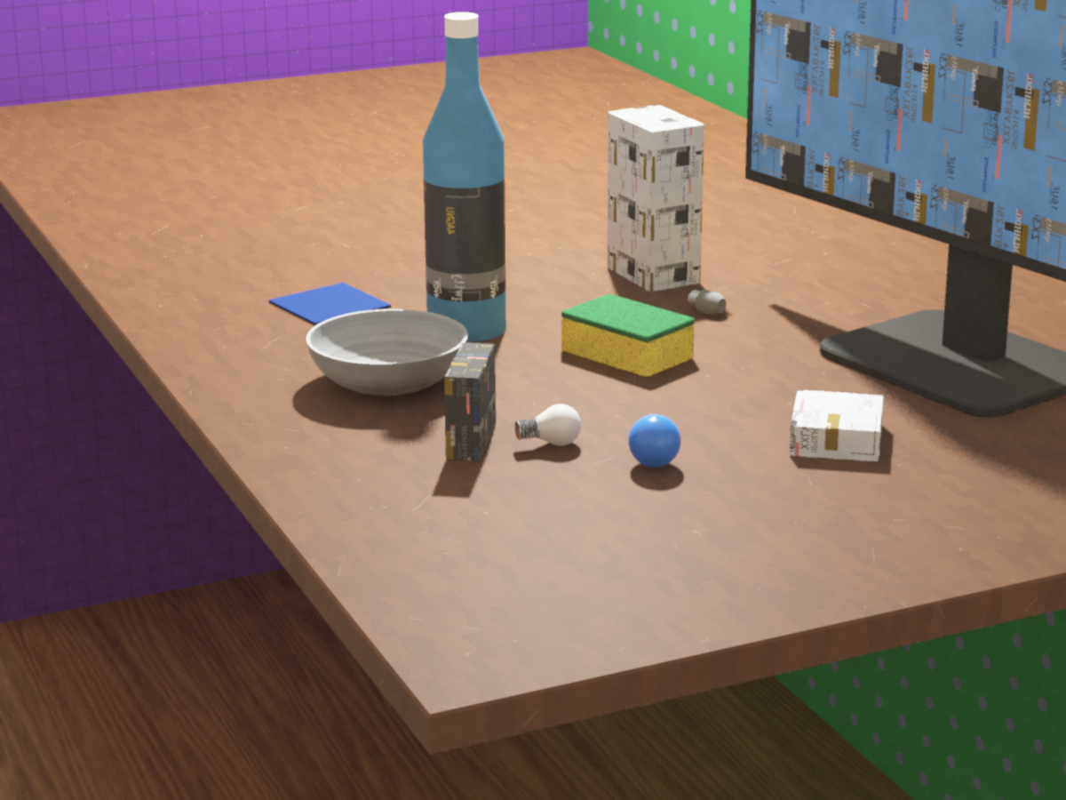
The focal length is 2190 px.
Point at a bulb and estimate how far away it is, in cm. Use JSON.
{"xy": [551, 426], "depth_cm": 181.3}
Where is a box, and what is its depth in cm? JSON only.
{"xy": [836, 426], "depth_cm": 179.6}
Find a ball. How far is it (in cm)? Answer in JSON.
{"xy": [654, 441], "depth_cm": 176.3}
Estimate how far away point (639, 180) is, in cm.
218.0
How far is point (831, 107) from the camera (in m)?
2.056
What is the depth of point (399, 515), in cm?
170.4
